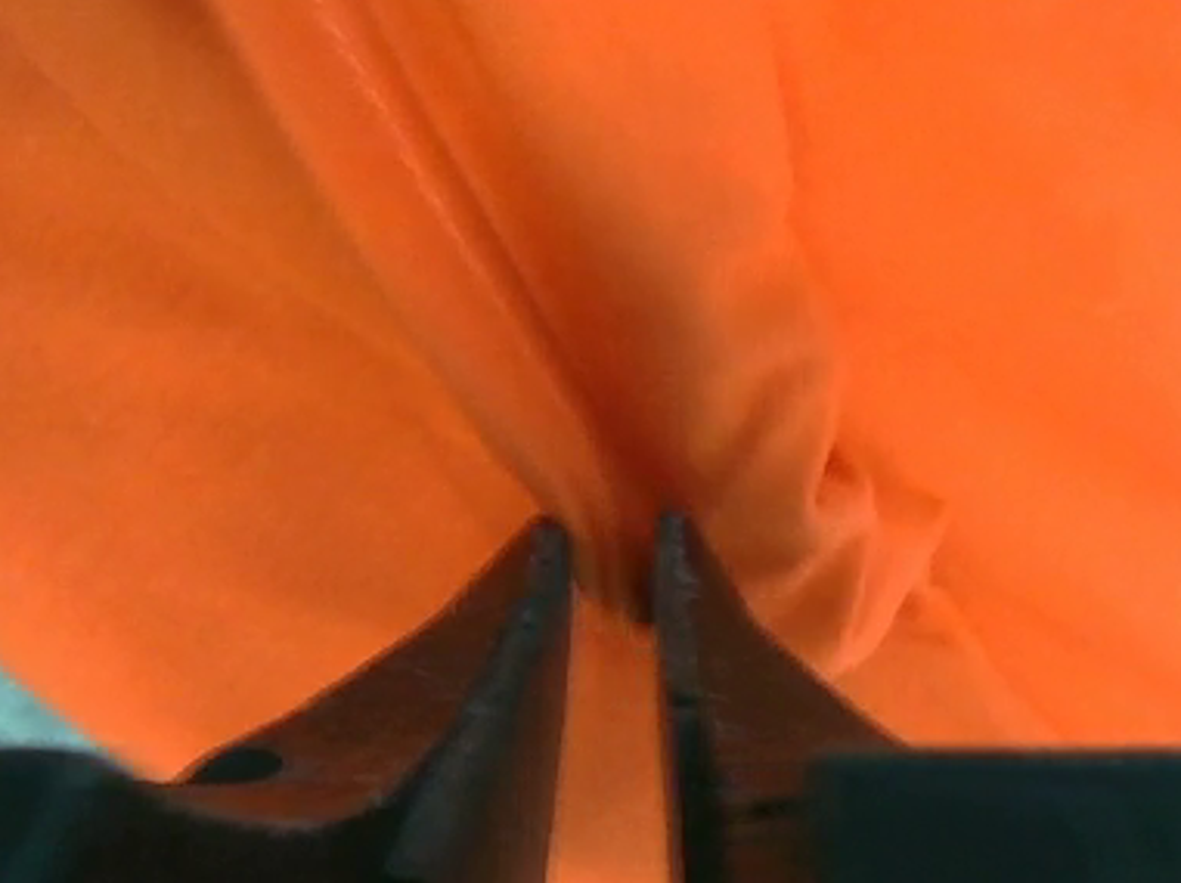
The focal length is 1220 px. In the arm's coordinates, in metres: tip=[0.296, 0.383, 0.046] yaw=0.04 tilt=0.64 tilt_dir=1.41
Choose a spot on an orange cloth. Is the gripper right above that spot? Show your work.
Orange cloth: pixel (261, 128)
Spot straight below the gripper: (603, 519)
Gap right in the picture ~ -0.040 m
Gap up in the picture ~ 0.049 m
Picture right, in the arm's axes = (cos(yaw), sin(yaw)) = (cos(0.04), sin(0.04)) = (0.999, 0.040)
Picture up, in the arm's axes = (-sin(yaw), cos(yaw)) = (-0.040, 0.999)
Move = gap right * picture right + gap up * picture up = -0.040 * (0.999, 0.040) + 0.049 * (-0.040, 0.999) = (-0.042, 0.047) m
Target = tip + move = (0.296, 0.383) + (-0.042, 0.047) = (0.254, 0.430) m
Distance to move = sqrt((-0.042)**2 + 0.047**2) = 0.063 m
Lined up (within 0.02 m)? 0.063 >= 0.02, so no
